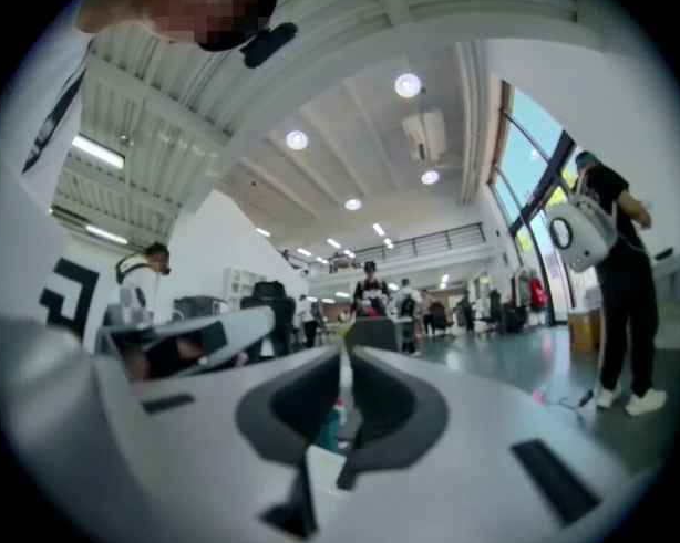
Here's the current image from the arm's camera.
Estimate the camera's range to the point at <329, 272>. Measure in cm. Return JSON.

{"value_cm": 804.1}

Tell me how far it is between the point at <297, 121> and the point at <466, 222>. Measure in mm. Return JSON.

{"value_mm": 6688}

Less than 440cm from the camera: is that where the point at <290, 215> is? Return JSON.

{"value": false}

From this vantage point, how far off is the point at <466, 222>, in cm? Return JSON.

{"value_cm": 502.4}

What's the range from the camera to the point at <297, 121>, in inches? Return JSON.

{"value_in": 153.1}

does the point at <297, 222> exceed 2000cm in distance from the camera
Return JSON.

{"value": false}

